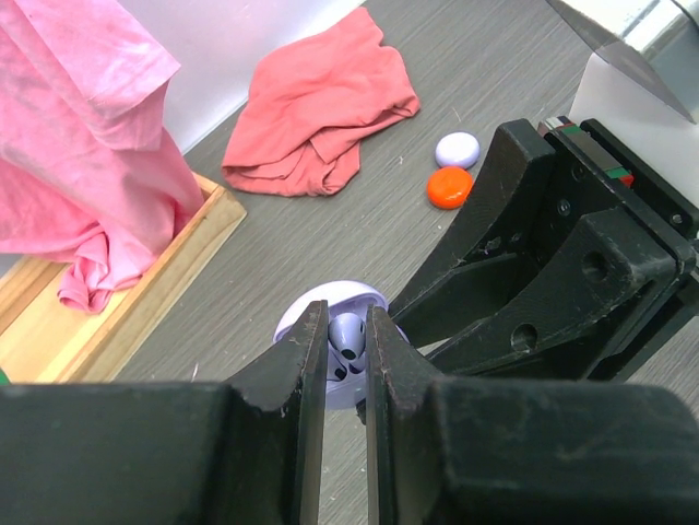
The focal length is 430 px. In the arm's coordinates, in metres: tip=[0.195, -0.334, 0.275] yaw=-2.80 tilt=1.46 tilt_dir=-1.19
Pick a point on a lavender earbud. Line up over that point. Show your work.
Lavender earbud: at (347, 335)
Going straight down, the gripper lands at: (343, 313)
Error right in the picture ≈ 0.002 m
Error up in the picture ≈ -0.007 m
Picture right, in the arm's axes = (cos(yaw), sin(yaw)) = (cos(-2.80), sin(-2.80)) = (-0.942, -0.335)
Picture up, in the arm's axes = (-sin(yaw), cos(yaw)) = (0.335, -0.942)
Move = error right × picture right + error up × picture up = 0.002 × (-0.942, -0.335) + (-0.007) × (0.335, -0.942) = (-0.004, 0.006) m
New position = tip + move = (0.195, -0.334) + (-0.004, 0.006) = (0.191, -0.328) m
Length of the move = √((-0.004)² + 0.006²) = 0.007 m
Already lined up (within 0.02 m)? 0.007 < 0.02, so yes
